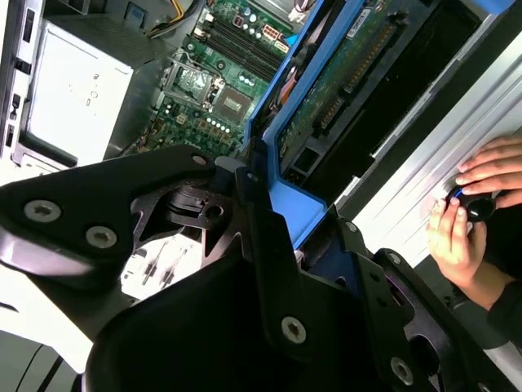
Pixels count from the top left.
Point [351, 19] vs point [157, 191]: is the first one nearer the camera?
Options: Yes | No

No

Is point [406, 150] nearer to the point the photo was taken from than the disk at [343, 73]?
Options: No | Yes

No

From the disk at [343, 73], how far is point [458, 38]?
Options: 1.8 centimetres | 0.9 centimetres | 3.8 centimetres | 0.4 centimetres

3.8 centimetres

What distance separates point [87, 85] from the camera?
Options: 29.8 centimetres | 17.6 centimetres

29.8 centimetres

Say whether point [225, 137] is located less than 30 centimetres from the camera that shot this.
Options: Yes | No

No

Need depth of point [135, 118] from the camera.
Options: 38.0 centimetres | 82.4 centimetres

38.0 centimetres

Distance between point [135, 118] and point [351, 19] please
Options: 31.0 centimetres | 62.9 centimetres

31.0 centimetres

